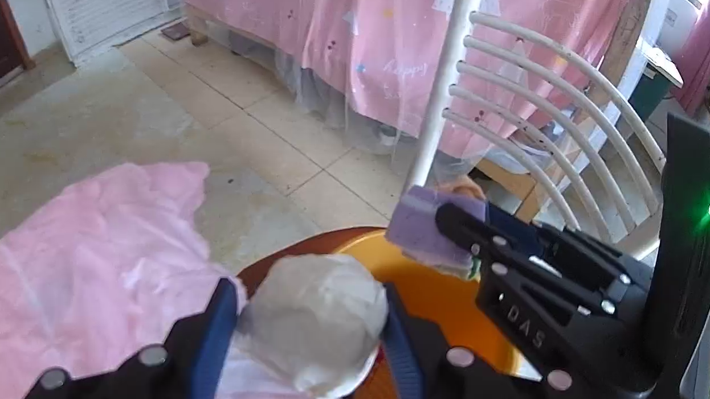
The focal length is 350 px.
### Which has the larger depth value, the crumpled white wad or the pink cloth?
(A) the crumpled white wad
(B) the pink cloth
(B)

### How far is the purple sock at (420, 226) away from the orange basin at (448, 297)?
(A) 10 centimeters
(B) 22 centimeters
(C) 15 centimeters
(B)

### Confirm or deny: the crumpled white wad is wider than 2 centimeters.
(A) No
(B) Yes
(B)

